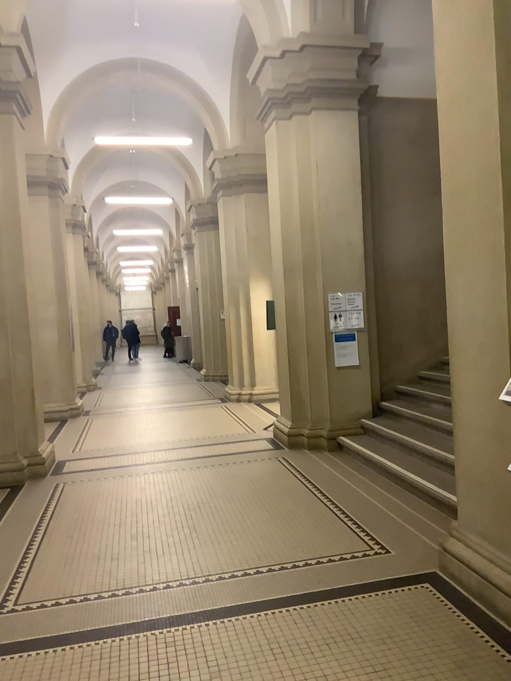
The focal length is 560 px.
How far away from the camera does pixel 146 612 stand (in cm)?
309

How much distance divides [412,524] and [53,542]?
2.62 meters

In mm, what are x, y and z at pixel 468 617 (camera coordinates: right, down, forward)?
(1082, 1436, 2854)

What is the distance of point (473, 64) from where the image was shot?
2.86 metres

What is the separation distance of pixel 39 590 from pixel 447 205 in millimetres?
3276

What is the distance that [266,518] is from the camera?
4.40m

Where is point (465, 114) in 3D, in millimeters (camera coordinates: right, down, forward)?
(1100, -1138, 2939)

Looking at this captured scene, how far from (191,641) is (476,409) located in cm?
191

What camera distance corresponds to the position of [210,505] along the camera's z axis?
15.6 feet

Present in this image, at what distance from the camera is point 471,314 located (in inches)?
122

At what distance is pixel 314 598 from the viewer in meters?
3.12

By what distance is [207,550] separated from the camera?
386 centimetres

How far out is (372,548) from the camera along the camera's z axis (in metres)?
3.74

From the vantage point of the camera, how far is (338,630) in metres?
2.80

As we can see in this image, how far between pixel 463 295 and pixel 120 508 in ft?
10.8

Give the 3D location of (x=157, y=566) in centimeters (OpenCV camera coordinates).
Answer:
(-63, 151, 365)
